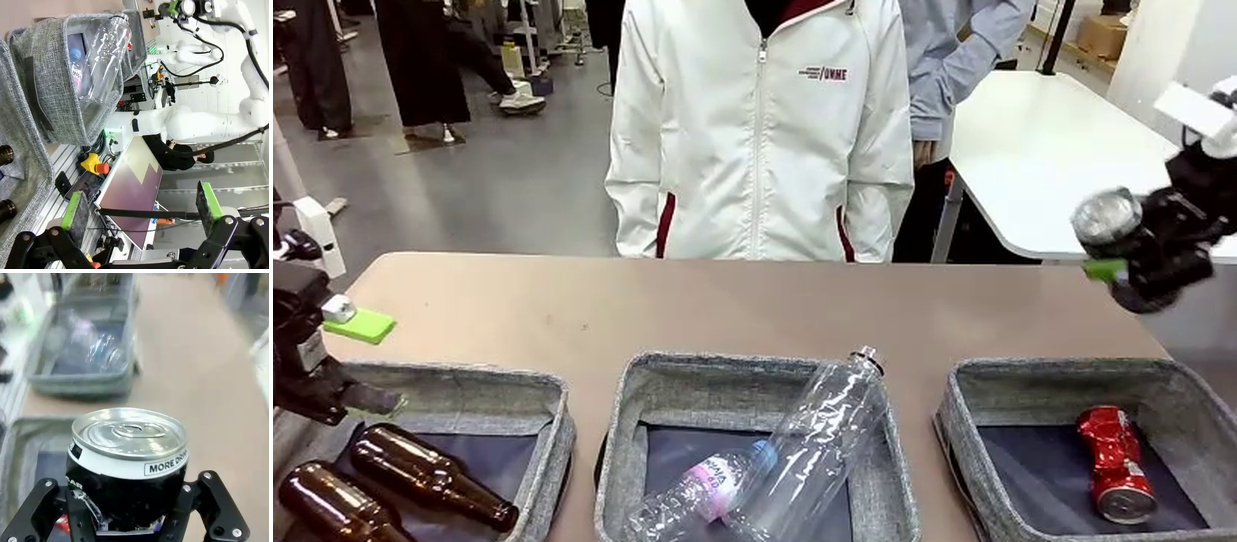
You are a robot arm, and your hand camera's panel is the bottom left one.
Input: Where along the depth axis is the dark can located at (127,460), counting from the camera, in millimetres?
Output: Around 84 millimetres
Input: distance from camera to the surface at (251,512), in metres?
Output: Around 0.331 metres
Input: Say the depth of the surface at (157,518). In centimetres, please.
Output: Around 8.9 centimetres
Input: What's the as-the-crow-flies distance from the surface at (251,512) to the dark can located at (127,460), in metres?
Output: Around 0.397 metres
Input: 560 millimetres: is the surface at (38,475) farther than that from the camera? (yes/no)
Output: No
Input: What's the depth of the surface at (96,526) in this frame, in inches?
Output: Around 3.5 inches
